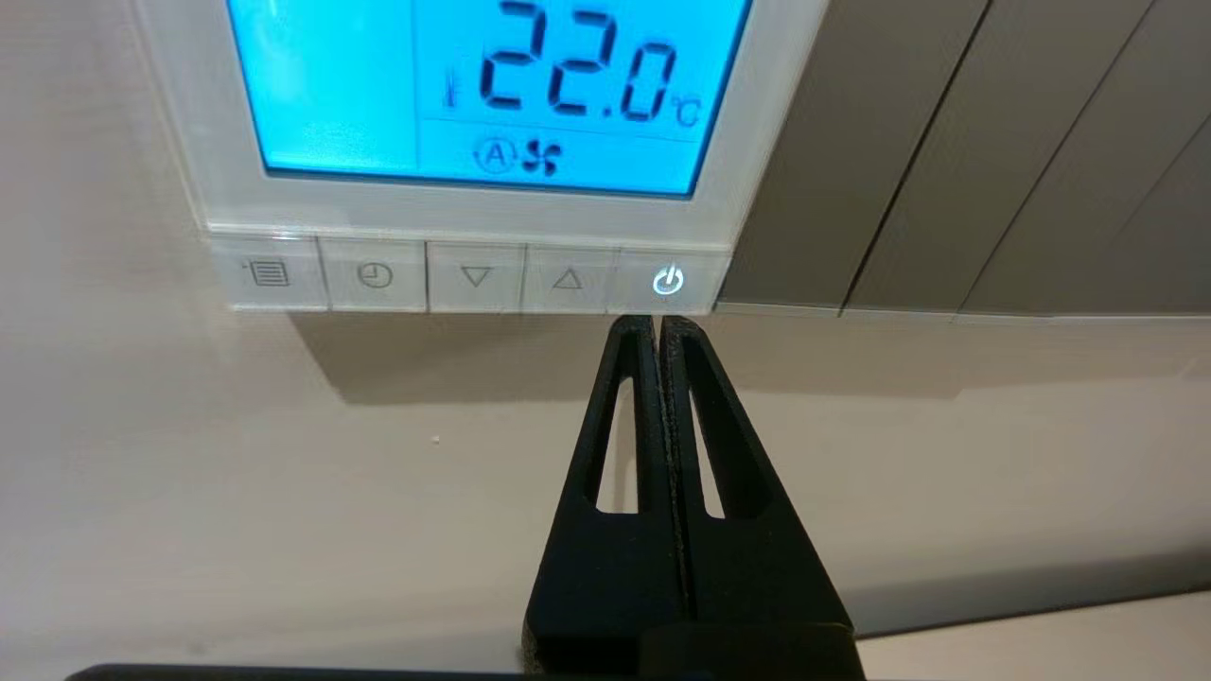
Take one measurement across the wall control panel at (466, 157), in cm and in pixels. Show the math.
Actual span ≈ 8.9 cm
Edges: (182, 157), (768, 157)
Apparent span = 768 - 182 = 586 px
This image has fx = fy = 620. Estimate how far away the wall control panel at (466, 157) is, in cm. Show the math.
Depth = focal length * actual span / apparent span = 620 * 8.9 / 586 = 9.4 cm
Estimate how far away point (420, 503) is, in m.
0.179
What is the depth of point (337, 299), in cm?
10.5
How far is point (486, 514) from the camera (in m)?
0.188
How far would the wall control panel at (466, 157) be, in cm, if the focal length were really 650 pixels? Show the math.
Depth = focal length * actual span / apparent span = 650 * 8.9 / 586 = 9.9 cm
